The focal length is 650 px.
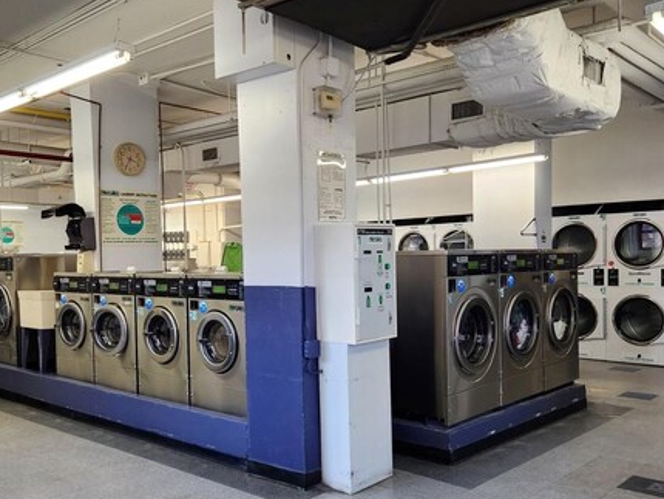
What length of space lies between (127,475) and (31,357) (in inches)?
124

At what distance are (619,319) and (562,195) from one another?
1928mm

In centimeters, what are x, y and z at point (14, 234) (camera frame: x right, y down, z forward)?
(-794, -39, 1587)

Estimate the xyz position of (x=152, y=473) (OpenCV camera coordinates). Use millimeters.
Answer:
(-1255, 1562, 4379)

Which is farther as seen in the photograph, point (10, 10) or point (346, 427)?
point (10, 10)

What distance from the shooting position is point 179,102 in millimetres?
9295

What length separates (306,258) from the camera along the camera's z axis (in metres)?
4.08

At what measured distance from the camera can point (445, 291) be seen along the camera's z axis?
4.80 meters

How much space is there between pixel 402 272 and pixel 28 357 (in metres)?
4.35

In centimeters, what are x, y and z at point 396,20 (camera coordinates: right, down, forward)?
(37, -132, 388)

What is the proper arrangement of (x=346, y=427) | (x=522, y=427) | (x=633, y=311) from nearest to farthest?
1. (x=346, y=427)
2. (x=522, y=427)
3. (x=633, y=311)

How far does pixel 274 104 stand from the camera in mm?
4161

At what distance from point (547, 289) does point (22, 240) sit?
1401 centimetres

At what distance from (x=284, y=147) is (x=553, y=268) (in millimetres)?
3328

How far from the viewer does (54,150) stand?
11.3m

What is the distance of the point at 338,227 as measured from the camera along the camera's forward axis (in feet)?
13.1

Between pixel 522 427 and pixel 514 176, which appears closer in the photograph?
pixel 522 427

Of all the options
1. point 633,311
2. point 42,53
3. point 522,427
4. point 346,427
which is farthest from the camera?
point 633,311

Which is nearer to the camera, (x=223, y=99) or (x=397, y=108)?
(x=397, y=108)

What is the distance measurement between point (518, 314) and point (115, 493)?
12.1 feet

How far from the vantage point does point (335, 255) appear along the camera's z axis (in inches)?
158

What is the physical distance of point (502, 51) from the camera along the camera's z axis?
4197 millimetres

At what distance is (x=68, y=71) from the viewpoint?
425 cm
